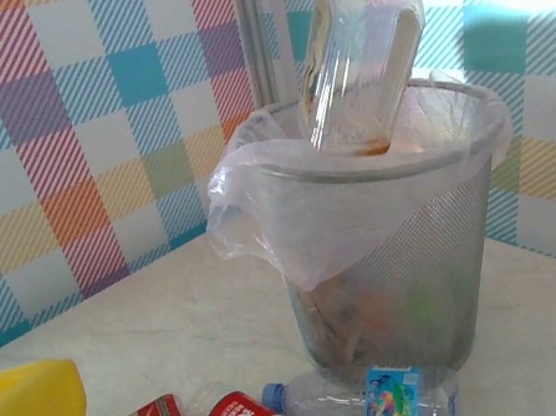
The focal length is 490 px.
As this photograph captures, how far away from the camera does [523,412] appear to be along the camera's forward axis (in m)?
0.468

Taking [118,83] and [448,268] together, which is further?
[118,83]

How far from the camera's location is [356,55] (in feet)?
0.951

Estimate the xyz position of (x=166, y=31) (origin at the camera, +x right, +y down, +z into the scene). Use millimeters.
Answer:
(-187, -298, 834)

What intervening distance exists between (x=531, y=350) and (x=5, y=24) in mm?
785

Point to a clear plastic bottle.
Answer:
[355, 73]

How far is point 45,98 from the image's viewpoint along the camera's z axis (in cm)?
73.8

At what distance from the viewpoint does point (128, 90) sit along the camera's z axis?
817 millimetres

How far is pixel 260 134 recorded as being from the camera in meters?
0.522

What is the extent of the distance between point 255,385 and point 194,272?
0.277 meters

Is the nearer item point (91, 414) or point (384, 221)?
point (384, 221)

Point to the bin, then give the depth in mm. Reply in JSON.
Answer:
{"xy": [423, 247], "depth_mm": 399}

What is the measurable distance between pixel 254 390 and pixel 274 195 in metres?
0.281

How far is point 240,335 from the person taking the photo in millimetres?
650

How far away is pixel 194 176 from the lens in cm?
94.5

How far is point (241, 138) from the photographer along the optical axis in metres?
0.480

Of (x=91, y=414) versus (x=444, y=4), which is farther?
(x=444, y=4)

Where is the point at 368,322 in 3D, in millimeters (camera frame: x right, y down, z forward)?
(85, 106, 449)

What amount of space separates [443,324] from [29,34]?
2.175 ft
